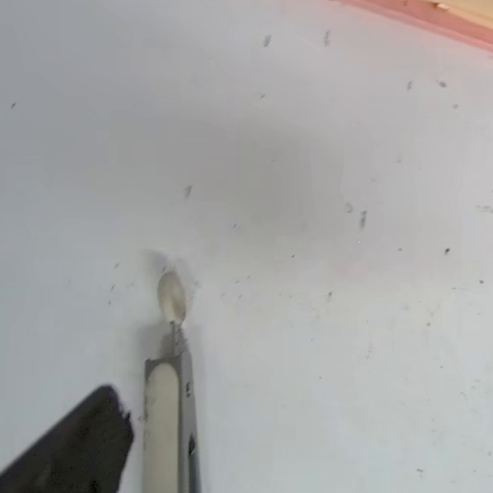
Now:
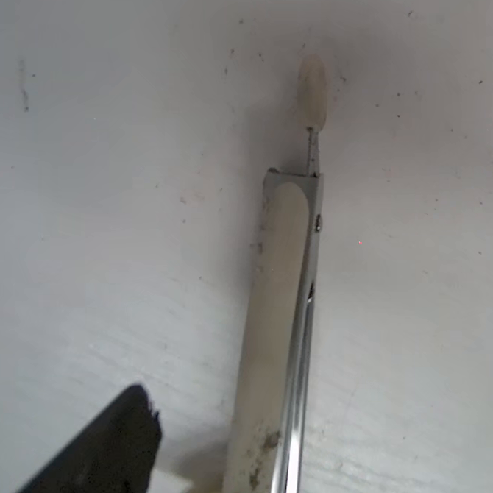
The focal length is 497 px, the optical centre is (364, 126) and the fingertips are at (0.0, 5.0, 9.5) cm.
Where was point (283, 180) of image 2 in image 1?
[157, 364]
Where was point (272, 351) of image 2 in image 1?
out of view
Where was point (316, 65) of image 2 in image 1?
[172, 278]
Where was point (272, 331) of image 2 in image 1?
[163, 480]
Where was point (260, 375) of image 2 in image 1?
out of view
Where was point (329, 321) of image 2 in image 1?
[214, 470]
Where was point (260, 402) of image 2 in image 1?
out of view
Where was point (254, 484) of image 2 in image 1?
out of view
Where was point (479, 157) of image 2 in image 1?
[303, 307]
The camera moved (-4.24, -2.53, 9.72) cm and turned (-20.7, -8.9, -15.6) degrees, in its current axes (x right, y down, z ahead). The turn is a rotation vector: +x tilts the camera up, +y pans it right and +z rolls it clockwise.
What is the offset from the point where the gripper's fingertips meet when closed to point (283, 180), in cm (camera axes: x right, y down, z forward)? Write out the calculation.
Match in image 1: (157, 364)
Lens distortion: small, but non-square pixels can throw off triangulation
Estimated depth ≈ 15.0 cm
Right of the camera = (x - centre x) × depth / focal length = (283 - 364) × 15.0 / 497 = -2.4 cm
Down from the camera = (y - centre y) × depth / focal length = (180 - 126) × 15.0 / 497 = 1.6 cm
Offset = (right, down, depth) - fingertips = (-2.4, 1.6, 15.0) - (0.0, 5.0, 9.5) = (-2.4, -3.4, 5.5) cm
Between the fingers? no
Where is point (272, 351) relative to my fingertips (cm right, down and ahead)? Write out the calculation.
Match in image 1: out of view, so can't triangulate
Estimated depth ≈ 14.4 cm
Right of the camera ≈ -2.7 cm
Down from the camera ≈ 6.1 cm
Offset = (right, down, depth) - fingertips = (-2.7, 6.1, 14.4) - (0.0, 5.0, 9.5) = (-2.7, 1.1, 4.9) cm
Between the fingers? no
